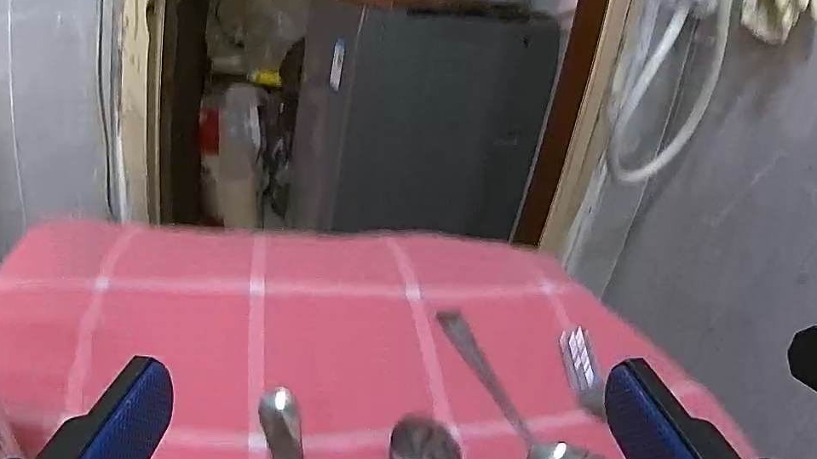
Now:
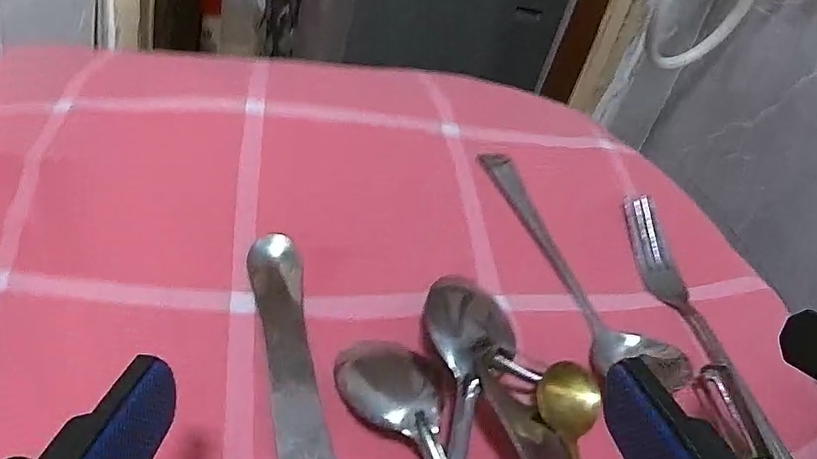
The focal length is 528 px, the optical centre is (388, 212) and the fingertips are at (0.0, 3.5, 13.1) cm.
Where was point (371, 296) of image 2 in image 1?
[352, 433]
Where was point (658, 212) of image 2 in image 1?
[592, 342]
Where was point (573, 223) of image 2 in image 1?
[515, 362]
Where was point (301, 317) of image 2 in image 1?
[301, 450]
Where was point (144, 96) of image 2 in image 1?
[167, 275]
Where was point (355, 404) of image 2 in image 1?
out of view
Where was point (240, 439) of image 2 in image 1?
out of view
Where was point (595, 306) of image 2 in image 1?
[531, 426]
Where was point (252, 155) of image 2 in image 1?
[257, 324]
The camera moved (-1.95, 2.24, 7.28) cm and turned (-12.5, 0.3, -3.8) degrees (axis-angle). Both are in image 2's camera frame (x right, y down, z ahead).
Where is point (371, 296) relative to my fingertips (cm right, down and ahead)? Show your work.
Match in image 1: (352, 433)
Lens distortion: too large to triangulate
Depth ≈ 20.3 cm
Right of the camera = (x - centre x) * depth / focal length = (371 - 388) * 20.3 / 528 = -0.7 cm
Down from the camera = (y - centre y) * depth / focal length = (296 - 212) * 20.3 / 528 = 3.2 cm
Offset = (right, down, depth) - fingertips = (-0.7, 3.2, 20.3) - (0.0, 3.5, 13.1) = (-0.7, -0.3, 7.2) cm
If I closed now, would that point be between the fingertips? no
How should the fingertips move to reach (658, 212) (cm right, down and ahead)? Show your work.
Match in image 1: (592, 342)
Lens distortion: too large to triangulate
Depth ≈ 27.7 cm
Right of the camera ≈ 15.6 cm
Down from the camera ≈ 0.0 cm
Offset = (right, down, depth) - fingertips = (15.6, 0.0, 27.7) - (0.0, 3.5, 13.1) = (15.6, -3.5, 14.6) cm
If I closed now, would that point be between the fingertips? no
